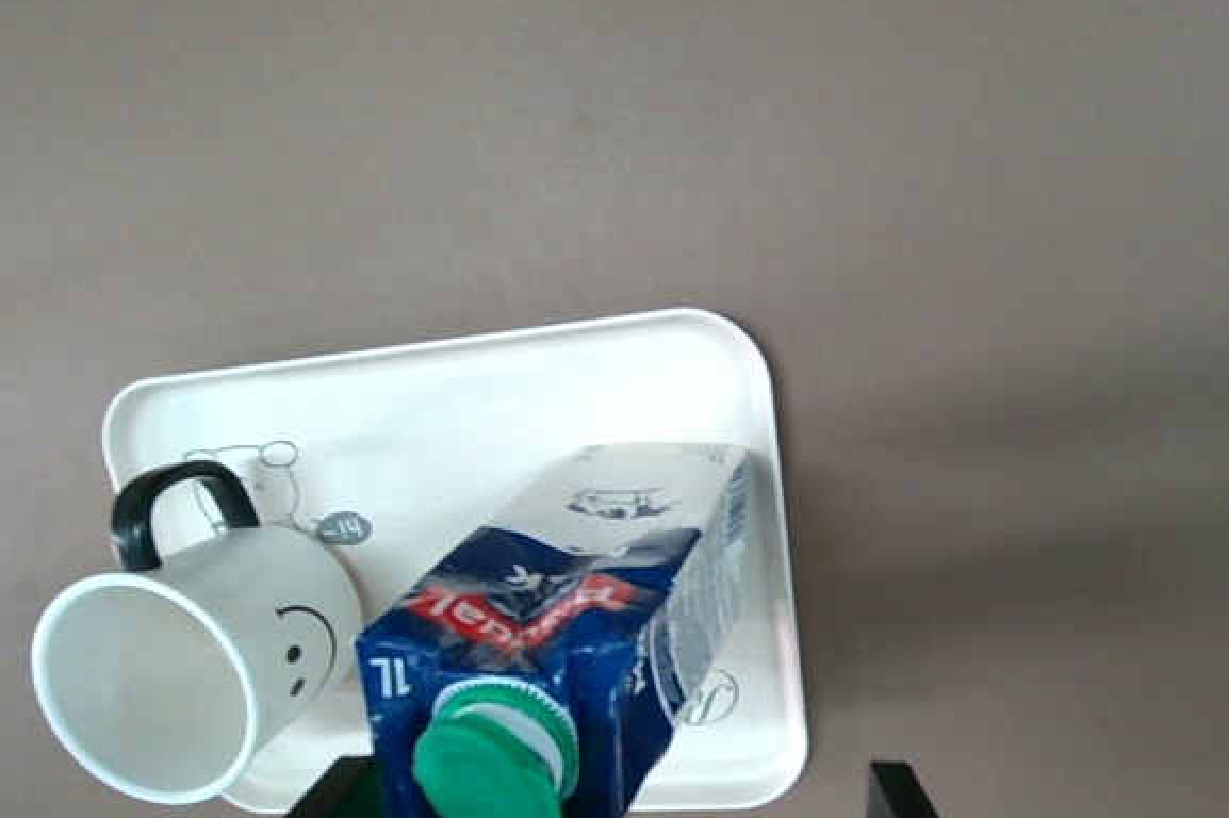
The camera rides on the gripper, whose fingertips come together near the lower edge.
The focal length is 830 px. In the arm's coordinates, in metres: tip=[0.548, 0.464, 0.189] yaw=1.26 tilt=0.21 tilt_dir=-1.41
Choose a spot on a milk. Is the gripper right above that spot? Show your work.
Milk: pixel (561, 680)
Going straight down, the gripper lands at: (654, 732)
Offset right in the image ≈ -0.015 m
Offset up in the image ≈ 0.019 m
Image right, in the arm's axes = (cos(yaw), sin(yaw)) = (cos(1.26), sin(1.26)) = (0.306, 0.952)
Image up, in the arm's axes = (-sin(yaw), cos(yaw)) = (-0.952, 0.306)
Move = offset right · image right + offset up · image up = -0.015 · (0.306, 0.952) + 0.019 · (-0.952, 0.306) = (-0.023, -0.008) m
Goal = tip + move = (0.548, 0.464) + (-0.023, -0.008) = (0.525, 0.456) m
Length of the move = √((-0.023)² + (-0.008)²) = 0.024 m
Lined up (within 0.02 m)? 0.024 ≥ 0.02, so no
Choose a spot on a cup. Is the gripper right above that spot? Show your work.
Cup: pixel (184, 676)
Going straight down, the gripper lands at: (654, 732)
Offset right in the image ≈ -0.233 m
Offset up in the image ≈ -0.060 m, ignoring height (the point only appears above the landing spot because of the viewpoint)
Image right, in the arm's axes = (cos(yaw), sin(yaw)) = (cos(1.26), sin(1.26)) = (0.306, 0.952)
Image up, in the arm's axes = (-sin(yaw), cos(yaw)) = (-0.952, 0.306)
Move = offset right · image right + offset up · image up = -0.233 · (0.306, 0.952) + (-0.060) · (-0.952, 0.306) = (-0.014, -0.240) m
Goal = tip + move = (0.548, 0.464) + (-0.014, -0.240) = (0.534, 0.224) m
Length of the move = √((-0.014)² + (-0.240)²) = 0.240 m
Lined up (within 0.02 m)? 0.240 ≥ 0.02, so no
